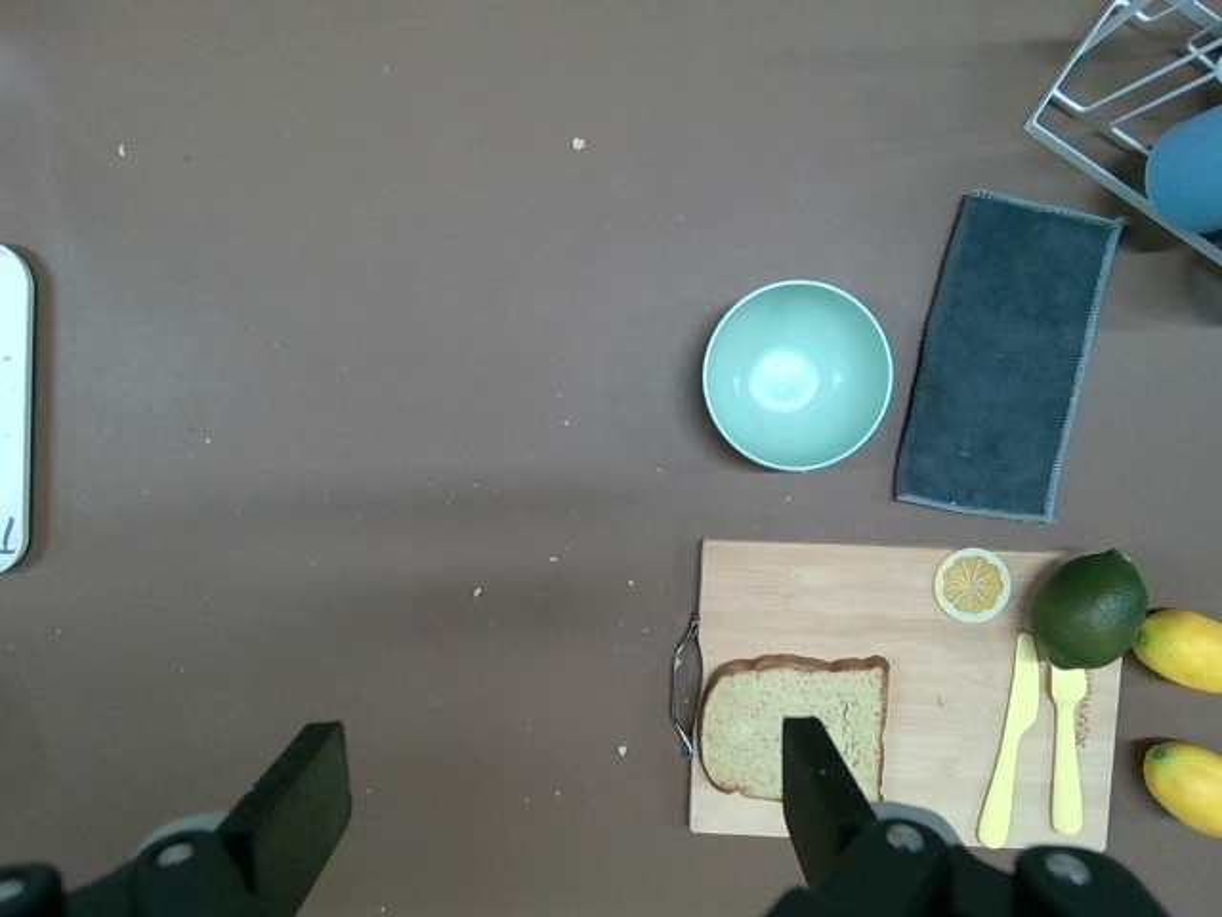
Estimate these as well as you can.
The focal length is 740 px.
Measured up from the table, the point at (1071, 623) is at 7 cm.
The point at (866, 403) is 4 cm above the table.
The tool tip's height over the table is 41 cm.
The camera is 57 cm above the table.
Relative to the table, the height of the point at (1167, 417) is 0 cm.
